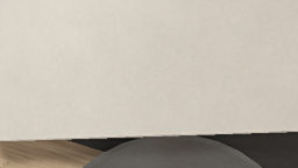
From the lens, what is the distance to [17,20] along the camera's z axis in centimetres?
22.5

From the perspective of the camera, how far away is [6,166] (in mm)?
286

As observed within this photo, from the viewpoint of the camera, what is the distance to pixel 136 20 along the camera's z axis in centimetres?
23.4

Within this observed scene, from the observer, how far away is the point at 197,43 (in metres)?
0.239
